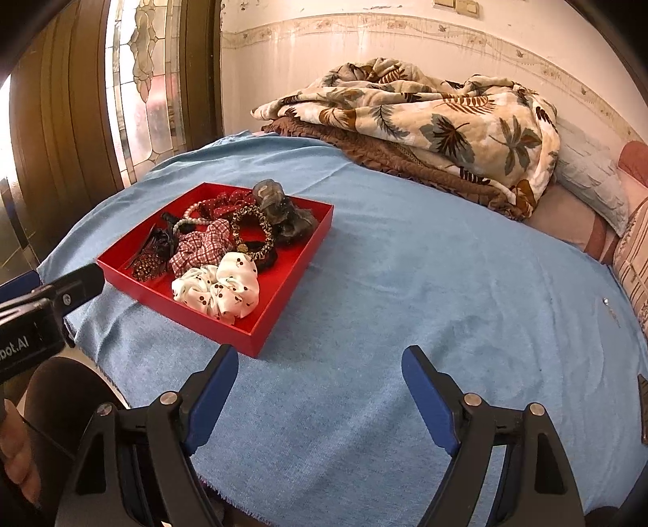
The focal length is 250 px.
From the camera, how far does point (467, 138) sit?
0.43 metres

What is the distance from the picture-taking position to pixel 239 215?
0.28m

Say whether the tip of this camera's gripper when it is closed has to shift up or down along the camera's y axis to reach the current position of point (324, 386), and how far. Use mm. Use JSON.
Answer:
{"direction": "down", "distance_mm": 47}

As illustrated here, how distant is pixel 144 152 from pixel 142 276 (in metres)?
0.91

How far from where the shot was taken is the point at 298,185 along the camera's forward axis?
46.9cm

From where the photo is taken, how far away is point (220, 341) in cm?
20.1

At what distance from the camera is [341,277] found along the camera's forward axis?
0.936ft

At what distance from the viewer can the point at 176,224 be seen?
0.29m

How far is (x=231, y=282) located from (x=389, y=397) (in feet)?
0.54

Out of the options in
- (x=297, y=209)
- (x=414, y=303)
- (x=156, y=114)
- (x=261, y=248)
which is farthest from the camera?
(x=156, y=114)

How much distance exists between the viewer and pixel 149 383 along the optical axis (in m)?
0.17

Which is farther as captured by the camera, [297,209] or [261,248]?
[297,209]

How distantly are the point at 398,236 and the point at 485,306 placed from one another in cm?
16.6

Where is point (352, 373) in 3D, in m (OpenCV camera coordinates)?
(0.028, 0.076, 0.198)

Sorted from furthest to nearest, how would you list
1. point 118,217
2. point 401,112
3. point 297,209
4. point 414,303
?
point 401,112 → point 118,217 → point 297,209 → point 414,303

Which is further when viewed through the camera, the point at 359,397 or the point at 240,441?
the point at 359,397

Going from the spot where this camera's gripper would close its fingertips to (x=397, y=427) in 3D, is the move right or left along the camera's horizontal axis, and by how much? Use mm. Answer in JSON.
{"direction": "right", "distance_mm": 59}

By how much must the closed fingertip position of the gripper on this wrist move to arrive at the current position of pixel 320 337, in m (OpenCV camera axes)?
(0.000, 0.014, 0.094)

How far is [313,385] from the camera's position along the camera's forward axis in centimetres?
18.8

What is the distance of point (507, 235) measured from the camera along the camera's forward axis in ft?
1.35

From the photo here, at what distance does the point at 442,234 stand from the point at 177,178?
1.935 ft

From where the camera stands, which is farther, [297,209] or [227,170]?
[227,170]

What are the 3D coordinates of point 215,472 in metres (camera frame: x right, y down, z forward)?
(-0.075, 0.138, 0.130)

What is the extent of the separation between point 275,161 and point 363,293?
468mm

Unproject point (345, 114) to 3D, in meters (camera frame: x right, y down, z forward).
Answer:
(0.068, -0.432, 0.542)

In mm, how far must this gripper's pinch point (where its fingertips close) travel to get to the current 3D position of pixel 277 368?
84

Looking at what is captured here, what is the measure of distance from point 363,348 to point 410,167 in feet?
1.70
